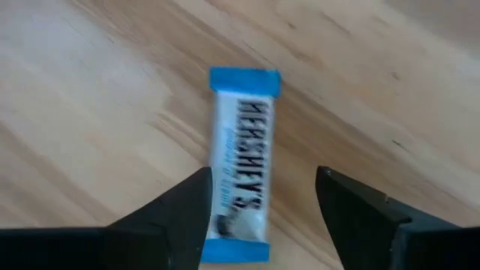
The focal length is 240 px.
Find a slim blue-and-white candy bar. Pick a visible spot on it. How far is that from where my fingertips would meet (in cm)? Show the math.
Where the fingertips would meet: pixel (268, 176), depth ≈ 10.9 cm
Slim blue-and-white candy bar: pixel (244, 160), depth ≈ 11.7 cm
Ahead = object depth − fingertip depth = 11.7 − 10.9 = 0.8 cm
Right of the fingertips ≈ -1.1 cm
Down from the fingertips ≈ -0.6 cm
Straight-line distance = √(ahead² + right² + down²) = √(0.8² + (-1.1)² + (-0.6)²) = 1.5 cm
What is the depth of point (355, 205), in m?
0.076
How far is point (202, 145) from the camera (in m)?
0.131
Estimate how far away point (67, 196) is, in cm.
13.9
